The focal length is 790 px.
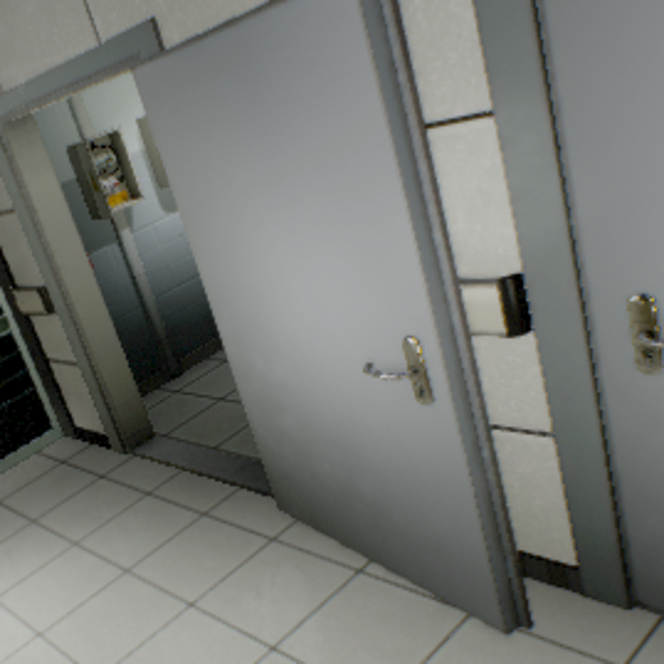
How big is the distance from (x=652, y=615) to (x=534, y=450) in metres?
0.61

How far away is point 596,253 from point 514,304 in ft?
0.90

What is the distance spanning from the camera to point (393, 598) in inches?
118

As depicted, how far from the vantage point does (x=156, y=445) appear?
185 inches

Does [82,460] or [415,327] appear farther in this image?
[82,460]

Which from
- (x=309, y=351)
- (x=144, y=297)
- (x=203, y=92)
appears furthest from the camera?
(x=144, y=297)

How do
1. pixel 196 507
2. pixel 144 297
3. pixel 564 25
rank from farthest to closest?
pixel 144 297
pixel 196 507
pixel 564 25

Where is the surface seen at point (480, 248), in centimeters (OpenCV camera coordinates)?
(41, -24, 252)

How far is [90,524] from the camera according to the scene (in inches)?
158

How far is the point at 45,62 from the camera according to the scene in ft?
11.6

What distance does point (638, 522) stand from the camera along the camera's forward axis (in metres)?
2.56

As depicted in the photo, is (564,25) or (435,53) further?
(435,53)

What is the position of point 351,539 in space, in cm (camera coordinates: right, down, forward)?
(6, 85, 323)

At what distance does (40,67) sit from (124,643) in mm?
2612

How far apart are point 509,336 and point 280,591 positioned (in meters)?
1.41

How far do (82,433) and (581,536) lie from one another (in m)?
3.39

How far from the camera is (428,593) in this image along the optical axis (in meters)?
2.98

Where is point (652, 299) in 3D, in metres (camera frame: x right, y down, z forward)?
(0.77, -0.07, 2.24)

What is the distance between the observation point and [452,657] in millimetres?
2657

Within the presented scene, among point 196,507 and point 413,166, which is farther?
point 196,507

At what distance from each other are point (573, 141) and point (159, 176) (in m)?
3.91

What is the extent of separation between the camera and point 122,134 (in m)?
5.24

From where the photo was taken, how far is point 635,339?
2.30m
